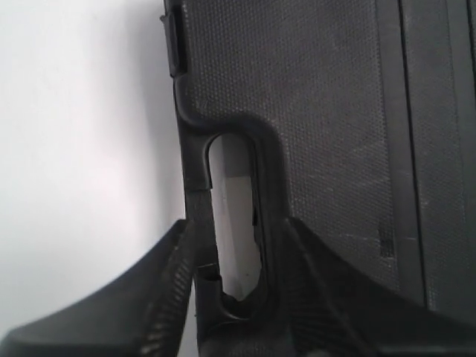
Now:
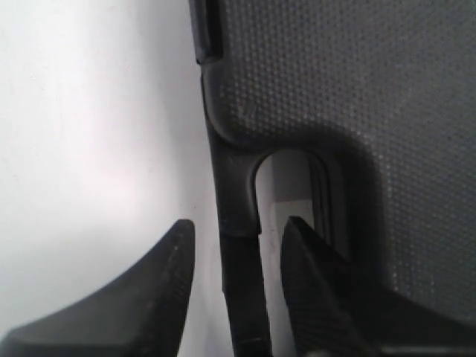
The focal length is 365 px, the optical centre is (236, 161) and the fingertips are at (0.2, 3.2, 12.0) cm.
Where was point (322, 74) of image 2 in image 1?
[246, 83]
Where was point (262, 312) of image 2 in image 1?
[213, 244]
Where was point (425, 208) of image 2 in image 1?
[310, 166]
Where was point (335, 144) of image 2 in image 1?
[255, 126]
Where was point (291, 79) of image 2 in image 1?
[228, 86]
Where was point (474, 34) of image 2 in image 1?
[334, 63]
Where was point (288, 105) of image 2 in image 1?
[226, 101]
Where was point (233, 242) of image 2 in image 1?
[193, 193]
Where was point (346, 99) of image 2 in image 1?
[260, 99]
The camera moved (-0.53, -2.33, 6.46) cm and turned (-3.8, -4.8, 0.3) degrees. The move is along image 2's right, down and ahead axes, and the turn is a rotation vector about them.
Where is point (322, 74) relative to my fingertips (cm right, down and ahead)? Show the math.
Same point in image 1: (246, 83)
Lens distortion: small
With the camera's turn undone = (246, 83) rotated by (3.8, 4.8, -0.3) degrees = (277, 57)
Disparity in x = 277 - 322 = -45 px
Pixels from centre = 277 - 236 = 41 px
Depth = (focal length * move right - pixels from centre * move ahead) / disparity = (365 * (-0.53) - 41 * 6.46) / (-45) = (-193.45 - 264.86) / (-45) = -458.31 / (-45) = 10.2 cm
Right of the camera = (x - centre x) * depth / focal length = (322 - 236) * 10.2 / 365 = 2.4 cm
Down from the camera = (y - centre y) * depth / focal length = (74 - 161) * 10.2 / 365 = -2.4 cm
From the fingertips = (right, down, depth) - fingertips = (2.4, -2.4, 10.2) - (0.2, 3.2, 12.0) = (2.2, -5.6, -1.8) cm
If I closed now, would that point be between the fingertips? no
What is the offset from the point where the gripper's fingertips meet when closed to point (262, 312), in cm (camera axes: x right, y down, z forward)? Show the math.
Same point in image 1: (213, 244)
Lens distortion: small
With the camera's turn undone = (213, 244) rotated by (3.8, 4.8, -0.3) degrees = (244, 219)
Disparity in y = 219 - 312 = -93 px
Pixels from centre = 219 - 161 = 58 px
Depth = (focal length * move down - pixels from centre * move ahead) / disparity = (365 * (-2.33) - 58 * 6.46) / (-93) = (-850.45 - 374.68) / (-93) = -1225.13 / (-93) = 13.2 cm
Right of the camera = (x - centre x) * depth / focal length = (262 - 236) * 13.2 / 365 = 0.9 cm
Down from the camera = (y - centre y) * depth / focal length = (312 - 161) * 13.2 / 365 = 5.5 cm
From the fingertips = (right, down, depth) - fingertips = (0.9, 5.5, 13.2) - (0.2, 3.2, 12.0) = (0.7, 2.3, 1.2) cm
If I closed now, would that point be between the fingertips? no
